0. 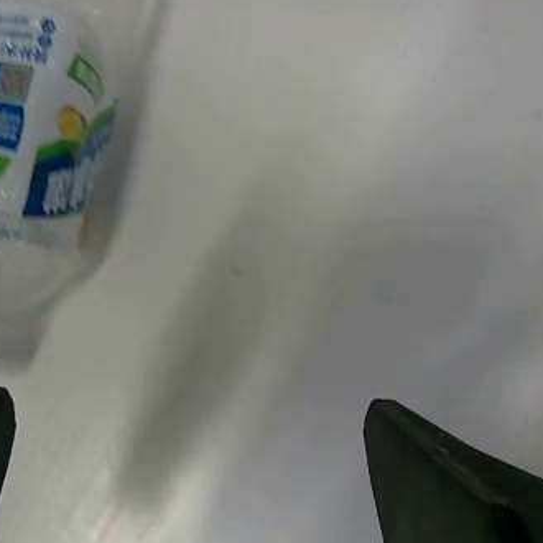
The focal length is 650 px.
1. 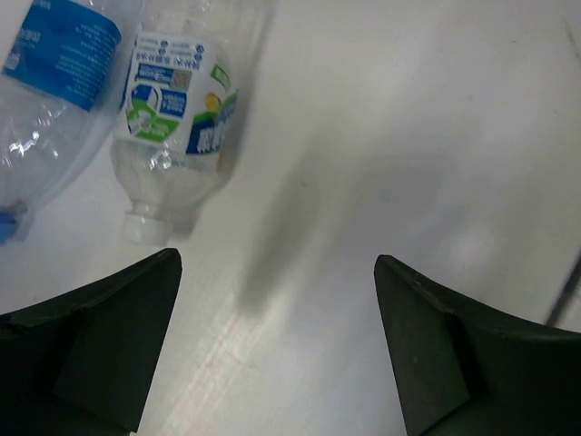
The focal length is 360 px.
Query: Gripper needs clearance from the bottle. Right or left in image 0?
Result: Right
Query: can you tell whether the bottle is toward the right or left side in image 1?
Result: Left
